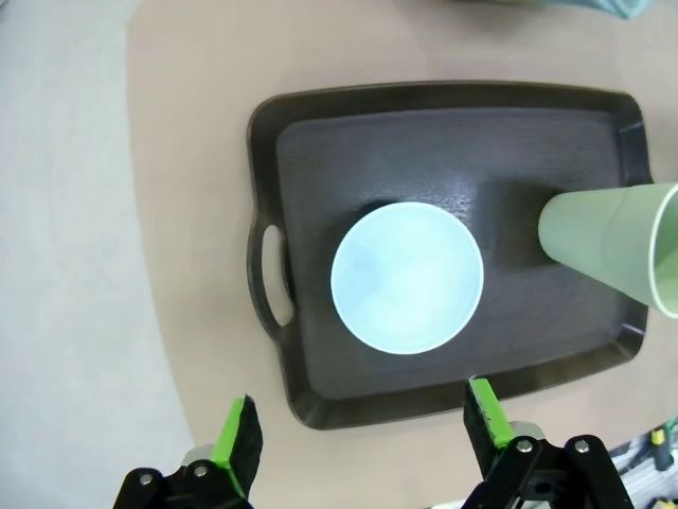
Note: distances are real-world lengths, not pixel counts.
The distance separating pixel column 345, row 70 and pixel column 480, row 416 is roughly 29.2 cm.
Of pixel column 341, row 352 and pixel column 480, row 416, the one farther from the camera is pixel column 341, row 352.
Looking through the camera, pixel column 481, row 106 is about 32.2 cm away.
The distance from pixel column 341, row 352 to pixel column 507, row 206 is 21.3 cm.
